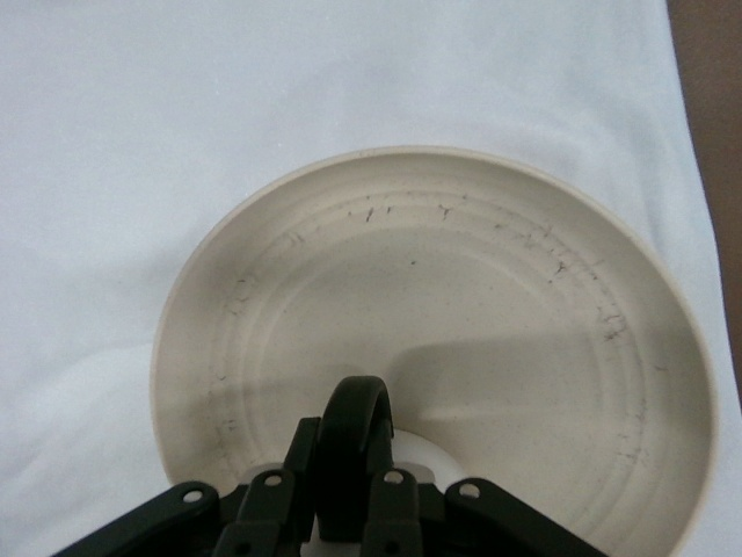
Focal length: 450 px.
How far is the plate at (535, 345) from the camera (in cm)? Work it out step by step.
Actual size ≈ 22.2 cm
Edges: (171, 294), (709, 379)
Size in pixels = √((709 − 171)² + (379 − 294)²) = 545 px
Distance = focal length × actual size / size in pixels = 450 × 22.2 / 545 = 18.3 cm
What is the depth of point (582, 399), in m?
0.19
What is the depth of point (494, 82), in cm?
17.1
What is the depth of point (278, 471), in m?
0.12
